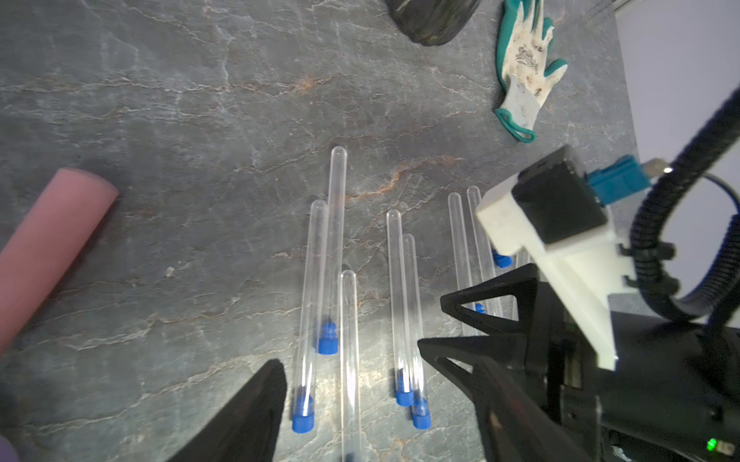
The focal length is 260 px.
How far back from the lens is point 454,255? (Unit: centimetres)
27.8cm
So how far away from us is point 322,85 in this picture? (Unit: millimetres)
233mm
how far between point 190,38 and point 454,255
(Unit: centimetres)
28.7cm
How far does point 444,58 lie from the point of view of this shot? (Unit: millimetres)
308mm
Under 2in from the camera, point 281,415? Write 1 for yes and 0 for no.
0
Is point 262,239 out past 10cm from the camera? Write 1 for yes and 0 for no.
1
